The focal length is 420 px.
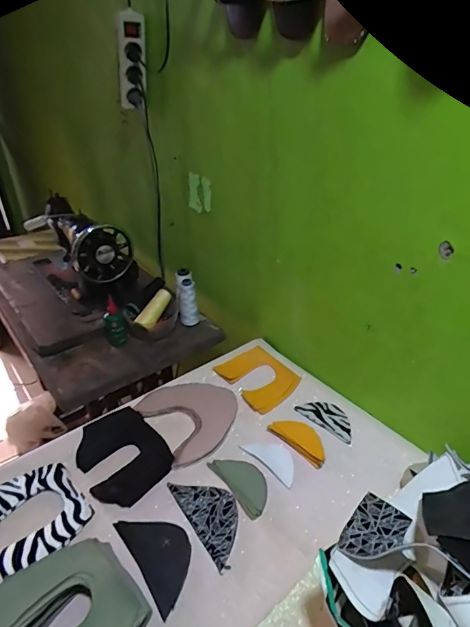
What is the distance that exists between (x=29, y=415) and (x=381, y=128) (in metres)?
1.527

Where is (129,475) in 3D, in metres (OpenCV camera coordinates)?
(-0.164, 0.253, 0.652)

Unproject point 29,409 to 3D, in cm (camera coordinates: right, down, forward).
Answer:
(-76.9, 36.2, 157.7)

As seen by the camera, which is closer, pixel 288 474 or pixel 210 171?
pixel 288 474

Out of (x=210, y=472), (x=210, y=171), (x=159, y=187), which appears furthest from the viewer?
(x=159, y=187)

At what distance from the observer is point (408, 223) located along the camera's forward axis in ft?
1.871

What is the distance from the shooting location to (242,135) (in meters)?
0.773

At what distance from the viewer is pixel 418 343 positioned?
0.624 m

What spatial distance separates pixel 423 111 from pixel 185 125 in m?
0.517

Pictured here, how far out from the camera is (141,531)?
1.908 ft

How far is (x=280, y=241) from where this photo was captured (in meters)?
0.793

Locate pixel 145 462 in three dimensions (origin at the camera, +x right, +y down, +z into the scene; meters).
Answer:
(-0.143, 0.239, 0.669)

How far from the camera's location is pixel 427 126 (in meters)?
0.511

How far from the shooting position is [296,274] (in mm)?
793

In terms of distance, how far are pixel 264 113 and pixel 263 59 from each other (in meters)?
0.076

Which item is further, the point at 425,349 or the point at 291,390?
the point at 291,390

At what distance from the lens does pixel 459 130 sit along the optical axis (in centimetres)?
48.3

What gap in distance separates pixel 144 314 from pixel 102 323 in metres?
0.114

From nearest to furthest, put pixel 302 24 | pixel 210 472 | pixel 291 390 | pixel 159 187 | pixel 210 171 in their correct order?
pixel 302 24
pixel 210 472
pixel 291 390
pixel 210 171
pixel 159 187

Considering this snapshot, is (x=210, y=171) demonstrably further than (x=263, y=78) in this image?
Yes

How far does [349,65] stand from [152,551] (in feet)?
2.261

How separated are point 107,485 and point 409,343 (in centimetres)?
50.7

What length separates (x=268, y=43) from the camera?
2.103 feet
